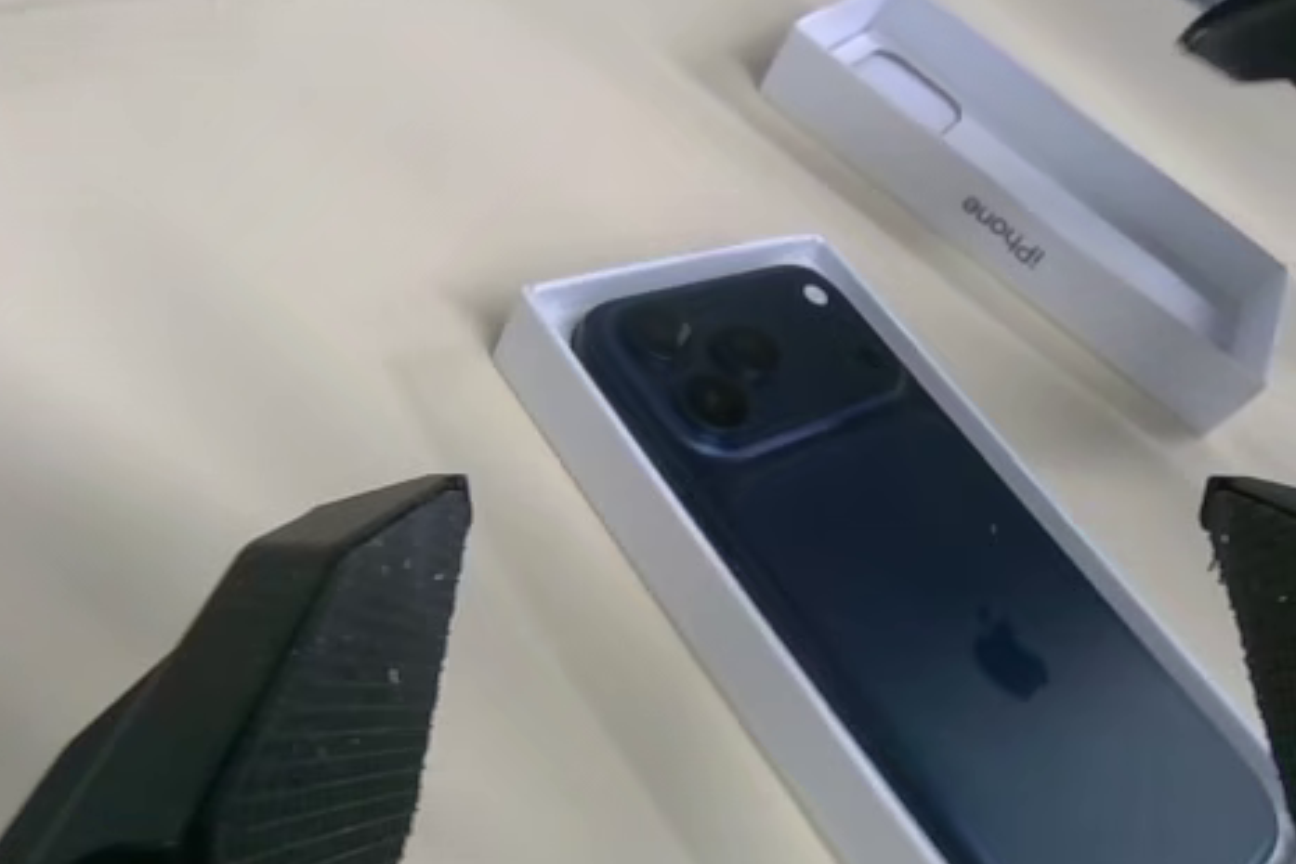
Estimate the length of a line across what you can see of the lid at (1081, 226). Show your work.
Real size ≈ 18.0 cm
Endpoints: (806, 14), (1267, 370)
Size in pixels = sqrt((1267 - 806)^2 + (370 - 14)^2) = 582 px
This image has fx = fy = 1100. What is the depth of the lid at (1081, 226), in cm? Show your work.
Distance = focal length * real size / size in pixels = 1100 * 18.0 / 582 = 34.0 cm
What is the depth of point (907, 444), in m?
0.237
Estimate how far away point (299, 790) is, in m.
0.066
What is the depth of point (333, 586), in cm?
7.3
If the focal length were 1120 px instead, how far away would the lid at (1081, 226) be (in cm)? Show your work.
Distance = focal length * real size / size in pixels = 1120 * 18.0 / 582 = 34.6 cm
